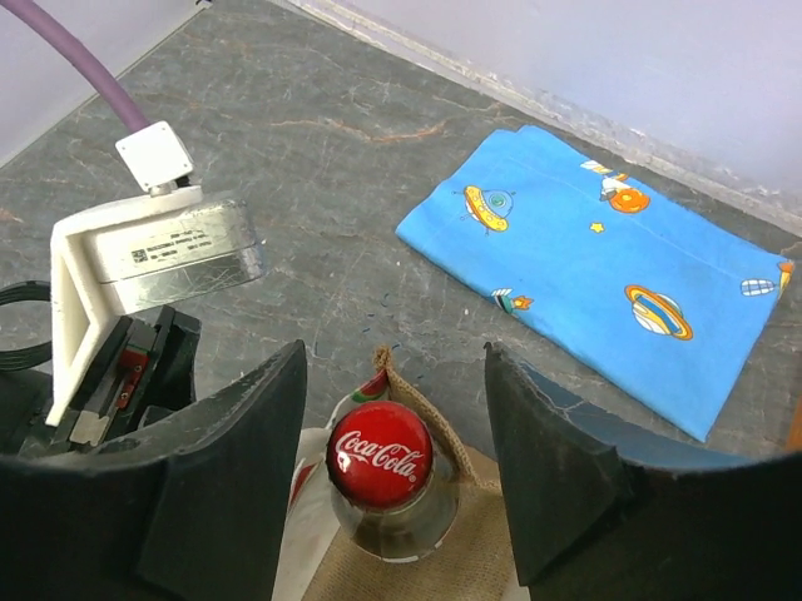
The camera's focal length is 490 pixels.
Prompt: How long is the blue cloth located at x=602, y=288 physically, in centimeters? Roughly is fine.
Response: I'd say 28 centimeters.

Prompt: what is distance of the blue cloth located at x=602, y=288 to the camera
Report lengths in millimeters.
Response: Looks like 396 millimeters.

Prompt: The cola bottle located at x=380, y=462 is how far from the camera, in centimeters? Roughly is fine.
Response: That's 13 centimeters.

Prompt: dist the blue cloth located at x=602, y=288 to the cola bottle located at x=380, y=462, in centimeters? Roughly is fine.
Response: Somewhere around 32 centimeters.

